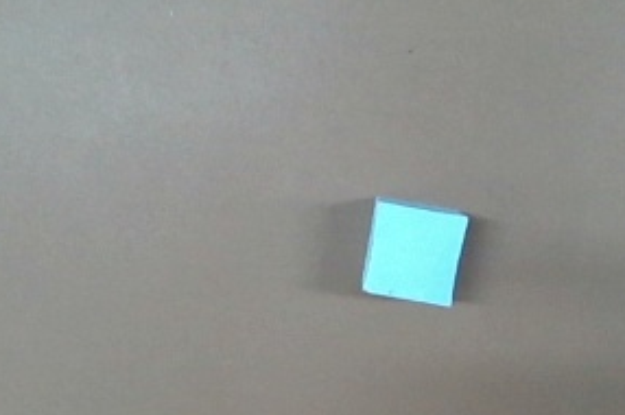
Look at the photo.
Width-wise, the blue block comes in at 5.8 cm.
